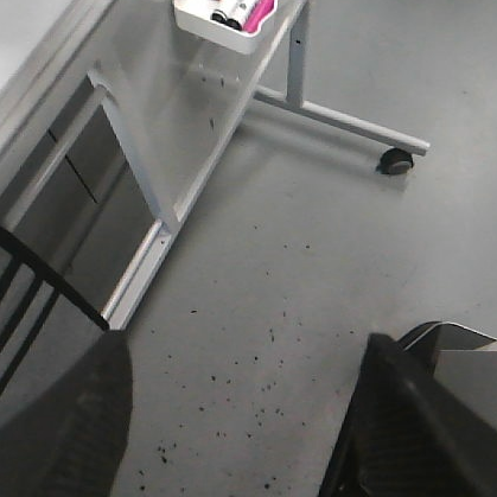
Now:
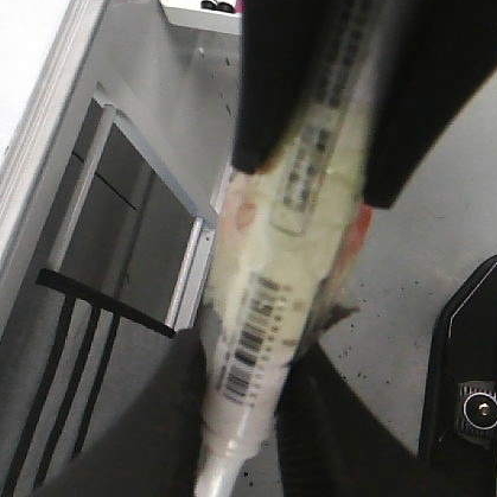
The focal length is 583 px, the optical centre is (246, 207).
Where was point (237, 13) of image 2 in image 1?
[243, 32]
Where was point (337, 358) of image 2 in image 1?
[260, 391]
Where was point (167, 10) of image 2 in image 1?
[178, 13]
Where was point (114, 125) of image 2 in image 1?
[100, 106]
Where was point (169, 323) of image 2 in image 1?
[105, 314]
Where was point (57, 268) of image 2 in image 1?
[11, 229]
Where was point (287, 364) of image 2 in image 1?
moved
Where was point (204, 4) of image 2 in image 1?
[214, 16]
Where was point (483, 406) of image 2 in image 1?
hidden
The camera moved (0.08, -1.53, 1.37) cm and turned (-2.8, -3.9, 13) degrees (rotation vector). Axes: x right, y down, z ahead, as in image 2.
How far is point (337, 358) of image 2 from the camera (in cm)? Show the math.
Same point in image 1: (260, 391)
Lens distortion: small
Without the rotation = (260, 391) rotated by (2.8, 3.9, -13) degrees = (337, 349)
Disparity in y = 349 − 358 = -9 px, too small to triangulate
Estimated depth ≈ 105.9 cm
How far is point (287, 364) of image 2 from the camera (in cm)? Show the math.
Same point in image 1: it moved, so can't triangulate
Estimated depth ≈ 9.8 cm
